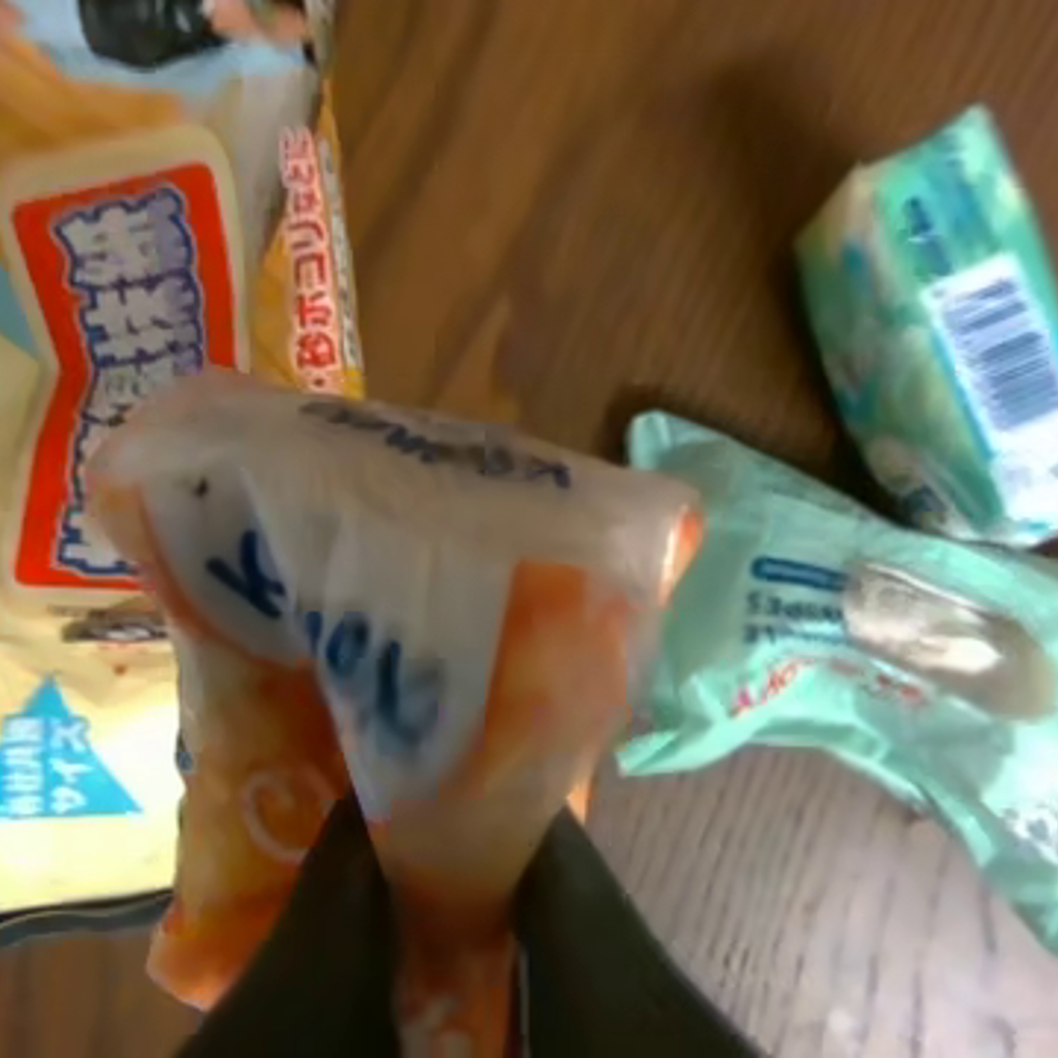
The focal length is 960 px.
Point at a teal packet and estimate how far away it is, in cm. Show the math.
Pixel: (971, 407)
Edge pixels: (882, 163), (1020, 544)
Size in the image = sqrt((1020 - 882)**2 + (544 - 163)**2) = 405 px
Real size ~ 7.3 cm
Depth = focal length * real size / size in the image = 960 * 7.3 / 405 = 17.3 cm
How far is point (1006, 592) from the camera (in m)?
0.19
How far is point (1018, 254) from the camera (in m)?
0.17
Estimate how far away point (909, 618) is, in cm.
18.6
